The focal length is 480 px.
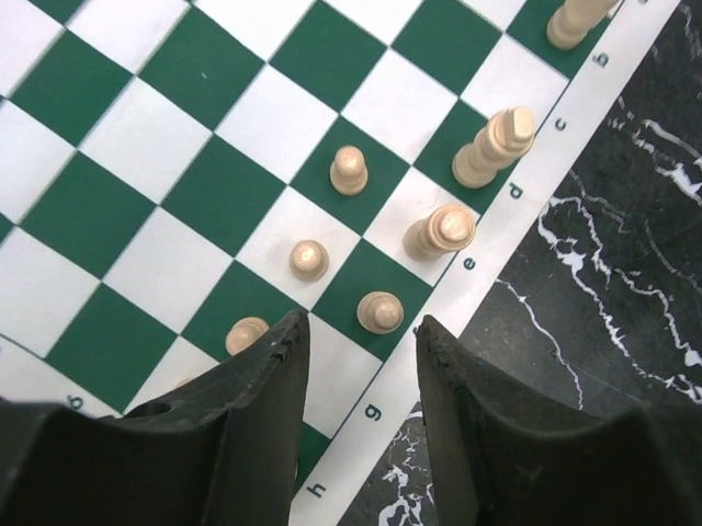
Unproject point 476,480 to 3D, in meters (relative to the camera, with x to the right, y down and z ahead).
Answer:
(0.018, 0.031, 0.067)

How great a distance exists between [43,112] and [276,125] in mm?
92

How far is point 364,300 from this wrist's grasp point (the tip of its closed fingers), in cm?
4.1

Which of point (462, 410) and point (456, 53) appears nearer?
point (462, 410)

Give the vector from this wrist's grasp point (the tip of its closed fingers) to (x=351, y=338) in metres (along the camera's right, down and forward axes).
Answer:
(-0.003, 0.011, 0.044)

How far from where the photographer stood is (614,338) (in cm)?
20.1

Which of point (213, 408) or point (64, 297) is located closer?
point (213, 408)

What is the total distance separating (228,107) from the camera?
196 millimetres

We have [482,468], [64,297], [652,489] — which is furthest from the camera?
[64,297]

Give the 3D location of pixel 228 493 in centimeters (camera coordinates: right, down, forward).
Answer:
(-1.6, 3.1, 6.4)

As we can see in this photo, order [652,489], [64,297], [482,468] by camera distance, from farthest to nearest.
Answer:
[64,297]
[482,468]
[652,489]

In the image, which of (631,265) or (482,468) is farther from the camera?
(631,265)

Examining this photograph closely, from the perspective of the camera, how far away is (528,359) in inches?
7.79

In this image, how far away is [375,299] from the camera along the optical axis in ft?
0.612

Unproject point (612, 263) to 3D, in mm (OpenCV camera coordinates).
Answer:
(115, 0, 203)

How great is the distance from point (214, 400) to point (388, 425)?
12.5 centimetres

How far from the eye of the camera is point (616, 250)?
20.3cm

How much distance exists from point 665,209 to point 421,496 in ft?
0.541

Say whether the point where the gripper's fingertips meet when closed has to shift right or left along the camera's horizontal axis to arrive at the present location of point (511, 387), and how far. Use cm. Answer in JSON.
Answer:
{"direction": "right", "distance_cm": 2.7}

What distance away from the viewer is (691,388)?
0.201 meters

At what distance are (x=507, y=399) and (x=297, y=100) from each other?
0.516 ft

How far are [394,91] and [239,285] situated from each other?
0.104 metres

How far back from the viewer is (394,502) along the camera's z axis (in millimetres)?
190

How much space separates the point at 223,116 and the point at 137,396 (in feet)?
0.382

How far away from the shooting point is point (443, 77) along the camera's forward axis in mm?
203

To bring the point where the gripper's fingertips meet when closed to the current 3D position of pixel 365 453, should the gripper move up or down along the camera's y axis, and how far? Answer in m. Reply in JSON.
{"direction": "down", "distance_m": 0.058}

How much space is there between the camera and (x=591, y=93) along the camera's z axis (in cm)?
20.7
